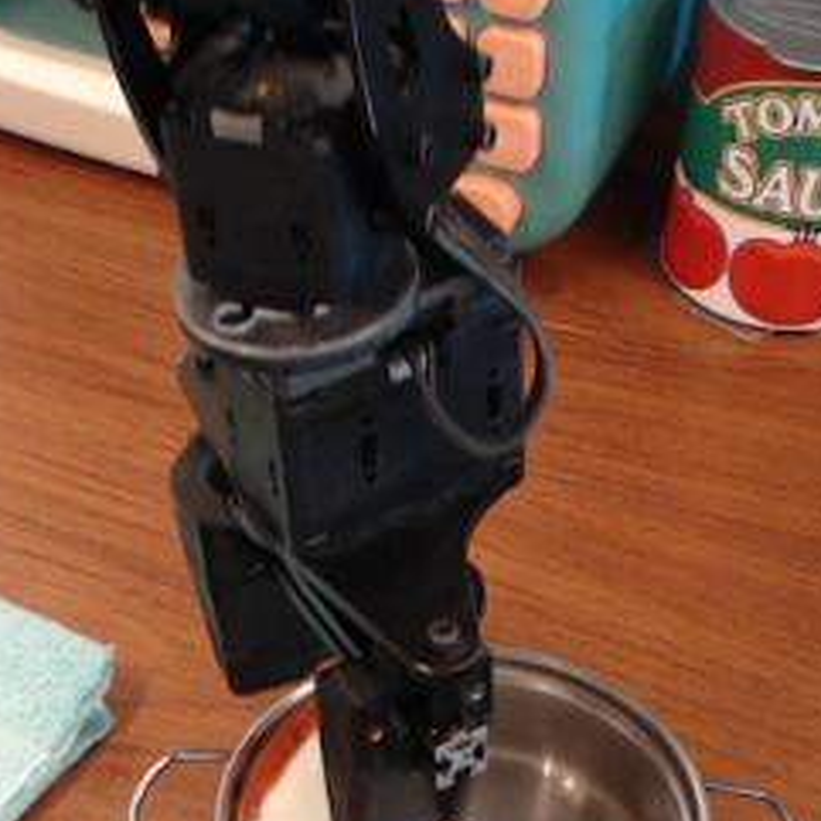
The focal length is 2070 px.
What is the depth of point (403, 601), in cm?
34.3
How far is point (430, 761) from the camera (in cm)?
35.1
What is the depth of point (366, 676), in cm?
35.2
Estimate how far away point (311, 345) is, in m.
0.322
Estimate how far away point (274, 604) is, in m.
0.413
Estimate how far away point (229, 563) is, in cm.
40.1
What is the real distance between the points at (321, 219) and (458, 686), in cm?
8.0
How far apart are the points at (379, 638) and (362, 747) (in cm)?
1.9
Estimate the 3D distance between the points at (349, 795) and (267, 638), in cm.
5.9
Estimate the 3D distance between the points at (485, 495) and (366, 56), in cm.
9.2
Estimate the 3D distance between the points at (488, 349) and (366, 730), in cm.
6.7
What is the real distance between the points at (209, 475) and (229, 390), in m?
0.043
